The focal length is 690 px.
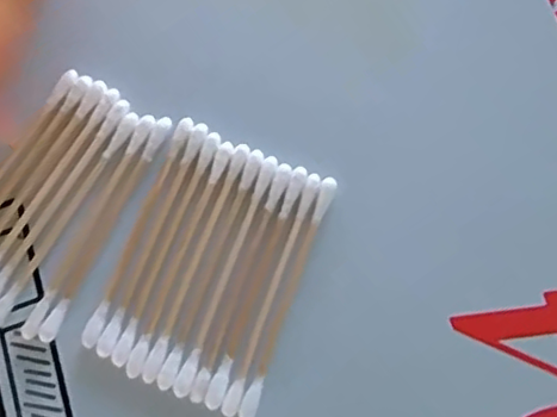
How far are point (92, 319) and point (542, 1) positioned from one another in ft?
0.561

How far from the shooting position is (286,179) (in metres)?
0.206

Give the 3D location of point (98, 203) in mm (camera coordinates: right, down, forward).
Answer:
(-53, -2, 208)

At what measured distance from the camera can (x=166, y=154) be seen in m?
0.209

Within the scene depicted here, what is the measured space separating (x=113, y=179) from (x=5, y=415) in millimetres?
71

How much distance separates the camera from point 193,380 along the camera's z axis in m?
0.195

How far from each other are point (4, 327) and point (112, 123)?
66 millimetres

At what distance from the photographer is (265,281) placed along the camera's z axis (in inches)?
7.95

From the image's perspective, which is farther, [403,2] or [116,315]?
[403,2]

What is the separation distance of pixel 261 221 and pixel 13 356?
79 millimetres

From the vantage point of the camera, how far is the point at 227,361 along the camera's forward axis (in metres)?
0.197

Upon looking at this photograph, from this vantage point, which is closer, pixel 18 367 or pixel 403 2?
pixel 18 367

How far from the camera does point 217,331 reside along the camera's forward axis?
0.652 ft

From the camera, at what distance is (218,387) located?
195mm

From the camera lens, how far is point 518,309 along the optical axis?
7.90 inches

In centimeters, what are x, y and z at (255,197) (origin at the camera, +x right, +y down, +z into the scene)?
(-0.7, -0.4, 20.6)

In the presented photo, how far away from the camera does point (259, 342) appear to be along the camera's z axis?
19.8cm

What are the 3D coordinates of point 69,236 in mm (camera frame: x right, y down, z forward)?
(-61, 8, 207)

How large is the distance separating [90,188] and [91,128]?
1.9cm
